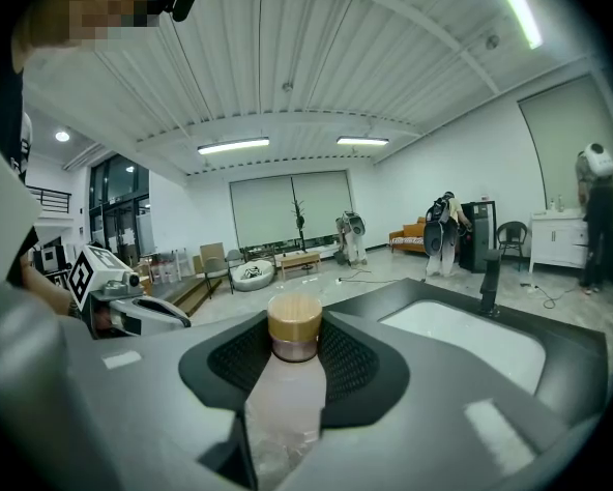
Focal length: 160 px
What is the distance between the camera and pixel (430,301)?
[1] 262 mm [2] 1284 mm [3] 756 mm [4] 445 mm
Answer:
4
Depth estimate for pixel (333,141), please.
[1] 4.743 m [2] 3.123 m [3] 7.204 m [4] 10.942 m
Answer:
2
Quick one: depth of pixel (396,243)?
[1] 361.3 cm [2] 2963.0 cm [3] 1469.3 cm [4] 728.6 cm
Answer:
1
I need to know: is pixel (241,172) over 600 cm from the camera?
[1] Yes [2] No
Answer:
2
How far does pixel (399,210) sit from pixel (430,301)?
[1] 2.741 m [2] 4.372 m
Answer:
2
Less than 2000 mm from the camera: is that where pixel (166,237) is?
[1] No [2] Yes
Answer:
1
